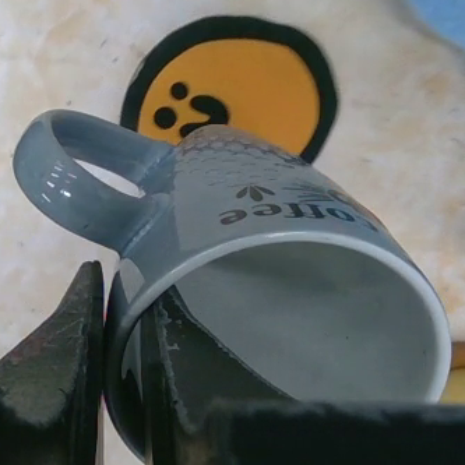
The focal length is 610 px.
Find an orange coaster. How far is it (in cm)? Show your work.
Position in the image: (236, 71)
Edges: (138, 70), (337, 96)
Span in pixels = √((337 - 138)² + (96 - 70)²) = 201 px
Real span ≈ 8.3 cm
Distance from the camera = focal length · real span / span in pixels = 610 · 8.3 / 201 = 25.2 cm
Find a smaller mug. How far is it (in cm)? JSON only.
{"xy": [293, 275], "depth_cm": 15.5}
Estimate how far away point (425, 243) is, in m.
0.28
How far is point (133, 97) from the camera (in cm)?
24.0
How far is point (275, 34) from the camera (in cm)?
23.6
